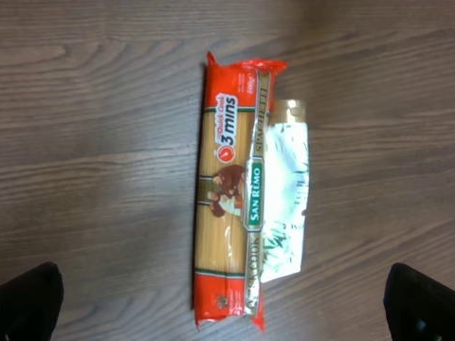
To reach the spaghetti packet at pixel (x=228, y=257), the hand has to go right.
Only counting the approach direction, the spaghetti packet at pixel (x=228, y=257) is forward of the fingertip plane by 19.0 centimetres.
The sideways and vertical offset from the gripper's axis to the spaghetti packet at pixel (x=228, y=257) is 1.2 centimetres right and 15.9 centimetres down.
